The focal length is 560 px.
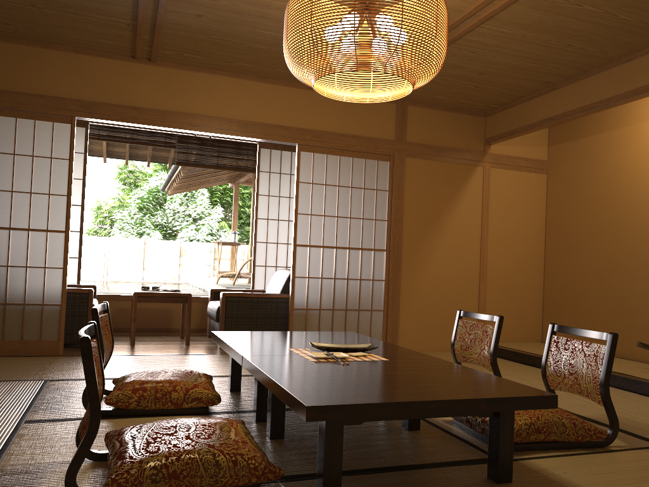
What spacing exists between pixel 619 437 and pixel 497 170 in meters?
3.63

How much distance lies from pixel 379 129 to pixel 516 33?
5.83 ft

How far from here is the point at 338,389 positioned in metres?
2.04

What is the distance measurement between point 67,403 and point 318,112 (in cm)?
338

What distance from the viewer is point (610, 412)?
2683 mm

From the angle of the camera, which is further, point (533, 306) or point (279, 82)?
point (533, 306)

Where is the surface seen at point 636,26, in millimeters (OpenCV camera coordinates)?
(2086, -1526, 3756)

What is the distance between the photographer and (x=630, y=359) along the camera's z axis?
5.06 metres

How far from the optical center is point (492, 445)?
218 centimetres

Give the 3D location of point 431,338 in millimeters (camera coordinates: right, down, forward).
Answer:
(1086, 850, 5679)

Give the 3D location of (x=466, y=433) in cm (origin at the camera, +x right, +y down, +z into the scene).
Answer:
(71, 89, 281)

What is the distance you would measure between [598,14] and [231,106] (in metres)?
2.95

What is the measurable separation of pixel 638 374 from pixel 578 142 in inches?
101

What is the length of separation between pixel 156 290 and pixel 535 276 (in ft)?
13.1

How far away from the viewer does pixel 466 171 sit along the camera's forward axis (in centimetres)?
584

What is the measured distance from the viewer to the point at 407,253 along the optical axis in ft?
18.3

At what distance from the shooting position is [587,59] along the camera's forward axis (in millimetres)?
4366

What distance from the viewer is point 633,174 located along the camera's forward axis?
5.14 metres

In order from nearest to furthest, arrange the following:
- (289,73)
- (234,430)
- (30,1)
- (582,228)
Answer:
1. (234,430)
2. (30,1)
3. (289,73)
4. (582,228)

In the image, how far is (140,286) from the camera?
991 cm

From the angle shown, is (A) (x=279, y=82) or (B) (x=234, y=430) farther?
(A) (x=279, y=82)

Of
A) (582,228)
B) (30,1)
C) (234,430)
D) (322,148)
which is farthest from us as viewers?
(582,228)
